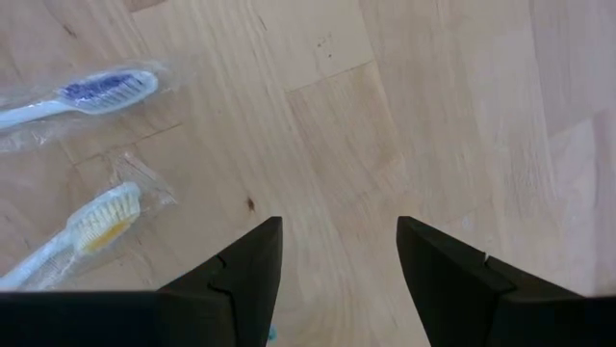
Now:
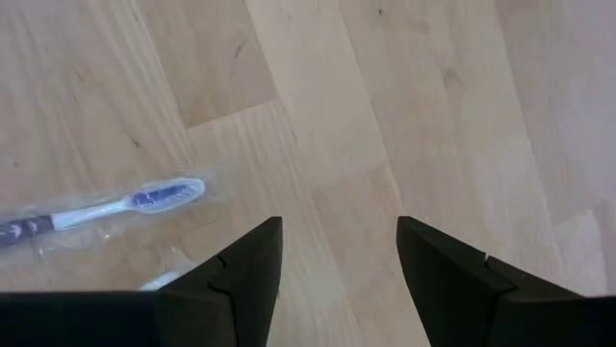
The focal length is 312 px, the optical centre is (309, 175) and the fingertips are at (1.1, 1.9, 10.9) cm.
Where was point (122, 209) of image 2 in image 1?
[60, 109]
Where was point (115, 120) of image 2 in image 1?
out of view
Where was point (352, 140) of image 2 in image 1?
[332, 31]
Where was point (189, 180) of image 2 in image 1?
[137, 75]
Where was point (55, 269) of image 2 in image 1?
out of view
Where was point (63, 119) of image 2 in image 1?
out of view
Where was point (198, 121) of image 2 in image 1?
[145, 5]
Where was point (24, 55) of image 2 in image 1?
out of view
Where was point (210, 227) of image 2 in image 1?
[169, 132]
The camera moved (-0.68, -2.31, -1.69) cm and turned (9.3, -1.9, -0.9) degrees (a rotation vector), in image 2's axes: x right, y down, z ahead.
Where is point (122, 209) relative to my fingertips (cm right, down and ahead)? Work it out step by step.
Match in image 1: (60, 109)
Lens distortion: small
Corrected for the turn = (60, 109) rotated by (-9.3, 1.9, 0.9) degrees = (82, 158)
Disparity in y = 158 - 209 = -51 px
Pixels from centre = 158 - 175 = -17 px
Depth = (focal length * move down - pixels from centre * move ahead) / disparity = (312 * (-2.31) - (-17) * (-1.69)) / (-51) = (-720.72 - 28.73) / (-51) = -749.45 / (-51) = 14.7 cm
Right of the camera = (x - centre x) * depth / focal length = (122 - 309) * 14.7 / 312 = -8.8 cm
Down from the camera = (y - centre y) * depth / focal length = (209 - 175) * 14.7 / 312 = 1.6 cm
From the fingertips = (right, down, depth) - fingertips = (-8.8, 1.6, 14.7) - (1.1, 1.9, 10.9) = (-9.9, -0.3, 3.8) cm
Would closing now pinch that exact spot? no
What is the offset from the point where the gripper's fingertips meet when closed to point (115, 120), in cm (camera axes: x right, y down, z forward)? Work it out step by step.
Match in image 1: out of view, so can't triangulate
Estimated depth ≈ 14.1 cm
Right of the camera = (x - centre x) * depth / focal length = (115 - 309) * 14.1 / 312 = -8.8 cm
Down from the camera = (y - centre y) * depth / focal length = (120 - 175) * 14.1 / 312 = -2.5 cm
From the fingertips = (right, down, depth) - fingertips = (-8.8, -2.5, 14.1) - (1.1, 1.9, 10.9) = (-9.9, -4.4, 3.2) cm
Would closing now pinch that exact spot? no
